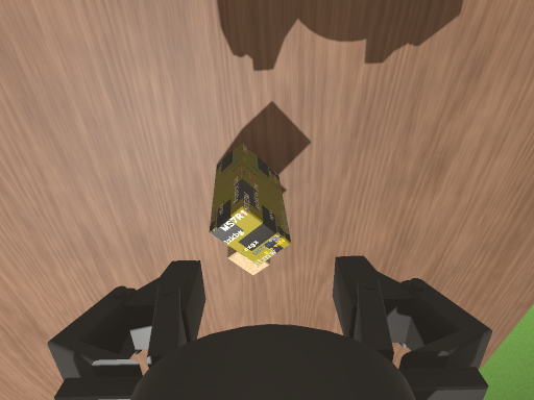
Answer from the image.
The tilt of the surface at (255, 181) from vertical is 0°.
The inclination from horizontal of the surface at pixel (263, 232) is 1°.
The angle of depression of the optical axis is 53°.
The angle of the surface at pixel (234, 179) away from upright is 0°.
